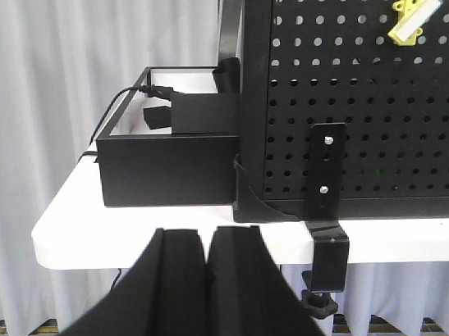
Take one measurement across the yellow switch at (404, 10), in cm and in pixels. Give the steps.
Real size ≈ 2.6 cm
Endpoints: (393, 3), (423, 23)
Apparent size = √((423 − 393)² + (23 − 3)²) = 36 px
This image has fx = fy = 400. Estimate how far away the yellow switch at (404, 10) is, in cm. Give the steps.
Depth = focal length × real size ÷ apparent size = 400 × 2.6 ÷ 36 = 28.9 cm
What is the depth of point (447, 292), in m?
1.282
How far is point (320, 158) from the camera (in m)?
0.342
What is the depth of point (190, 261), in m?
0.097
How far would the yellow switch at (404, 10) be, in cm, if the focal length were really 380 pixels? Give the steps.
Depth = focal length × real size ÷ apparent size = 380 × 2.6 ÷ 36 = 27.4 cm
